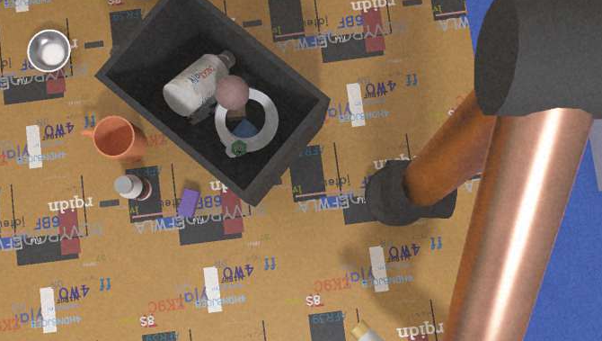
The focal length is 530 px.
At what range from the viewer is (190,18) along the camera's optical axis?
3.007 feet

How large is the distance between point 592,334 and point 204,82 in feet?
5.650

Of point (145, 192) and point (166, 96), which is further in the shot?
point (145, 192)

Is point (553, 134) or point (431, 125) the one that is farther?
point (431, 125)

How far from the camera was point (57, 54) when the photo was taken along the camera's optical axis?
1015mm

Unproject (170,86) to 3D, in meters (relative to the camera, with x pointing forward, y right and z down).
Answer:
(0.857, -0.214, -0.137)

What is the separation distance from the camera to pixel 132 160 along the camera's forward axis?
98.7 centimetres

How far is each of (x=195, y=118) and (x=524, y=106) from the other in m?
0.675

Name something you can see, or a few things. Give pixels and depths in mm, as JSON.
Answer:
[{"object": "block", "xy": [189, 202], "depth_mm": 968}, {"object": "bottle", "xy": [133, 187], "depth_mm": 900}]

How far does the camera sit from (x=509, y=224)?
1.374 ft

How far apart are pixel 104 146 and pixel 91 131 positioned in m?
0.045

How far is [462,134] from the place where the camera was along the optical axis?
519 millimetres

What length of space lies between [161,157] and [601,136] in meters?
1.588

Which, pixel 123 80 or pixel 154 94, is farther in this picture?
pixel 154 94

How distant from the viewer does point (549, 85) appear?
36.2cm

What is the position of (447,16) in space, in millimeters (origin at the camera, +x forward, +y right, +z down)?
(1039, 282, -296)

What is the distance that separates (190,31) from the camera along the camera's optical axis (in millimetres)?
949

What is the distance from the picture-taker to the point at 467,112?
493mm
